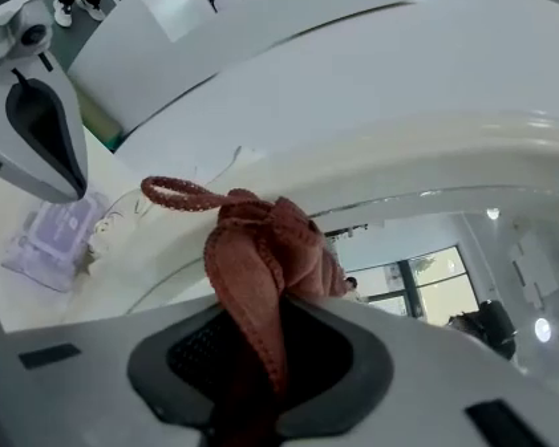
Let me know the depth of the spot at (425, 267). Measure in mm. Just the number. 4816
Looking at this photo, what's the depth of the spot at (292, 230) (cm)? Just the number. 10.6
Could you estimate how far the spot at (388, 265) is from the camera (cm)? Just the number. 543.1
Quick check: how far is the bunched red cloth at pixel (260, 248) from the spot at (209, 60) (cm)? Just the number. 94.4
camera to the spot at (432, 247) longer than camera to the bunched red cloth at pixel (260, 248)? Yes.
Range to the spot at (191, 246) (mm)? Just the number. 165
